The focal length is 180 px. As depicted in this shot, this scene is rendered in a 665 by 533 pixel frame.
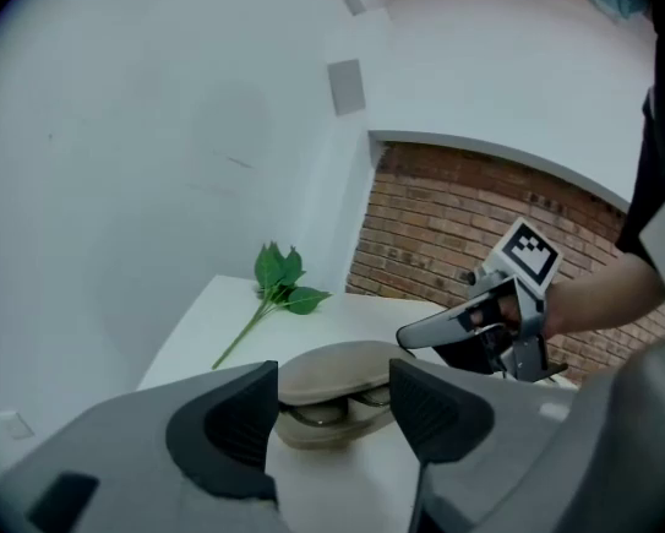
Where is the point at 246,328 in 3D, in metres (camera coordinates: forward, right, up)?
(0.247, -0.125, -0.090)

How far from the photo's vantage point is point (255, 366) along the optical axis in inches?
2.97

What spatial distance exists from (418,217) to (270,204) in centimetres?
61.0

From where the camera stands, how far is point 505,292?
13.9 cm

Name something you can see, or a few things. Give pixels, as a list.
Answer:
- case (334,370)

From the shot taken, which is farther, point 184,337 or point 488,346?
point 184,337

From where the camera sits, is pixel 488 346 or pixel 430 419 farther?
pixel 488 346

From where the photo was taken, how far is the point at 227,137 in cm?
40.1

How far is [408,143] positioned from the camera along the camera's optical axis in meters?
0.762

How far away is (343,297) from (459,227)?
1.889 feet

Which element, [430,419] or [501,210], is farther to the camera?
[501,210]

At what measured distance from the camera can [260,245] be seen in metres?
0.616

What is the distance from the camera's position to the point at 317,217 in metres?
0.762

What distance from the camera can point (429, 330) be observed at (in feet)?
0.543

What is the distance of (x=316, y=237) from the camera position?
767mm

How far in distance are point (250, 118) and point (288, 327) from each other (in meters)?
0.571

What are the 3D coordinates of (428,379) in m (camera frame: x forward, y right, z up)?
(0.060, 0.037, -0.044)

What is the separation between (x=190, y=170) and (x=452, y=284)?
0.960 m
